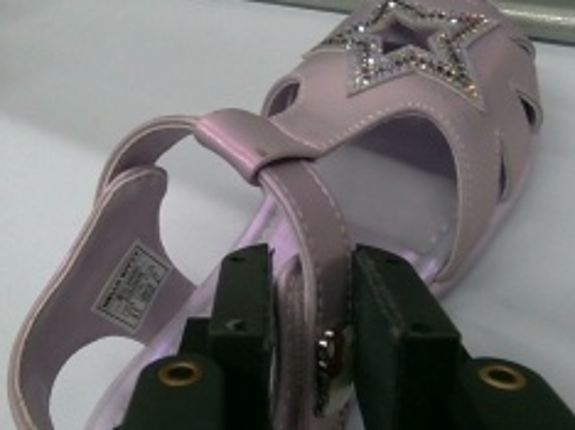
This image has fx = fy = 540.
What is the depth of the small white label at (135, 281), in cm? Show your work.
Real span ≈ 1.7 cm
Endpoints: (114, 320), (152, 251)
Span in the image = √((152 − 114)² + (320 − 251)²) = 79 px
Depth = focal length × real span / span in the image = 540 × 1.7 / 79 = 11.6 cm
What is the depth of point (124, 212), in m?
0.098
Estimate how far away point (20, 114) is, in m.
0.248
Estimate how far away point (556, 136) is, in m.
0.159
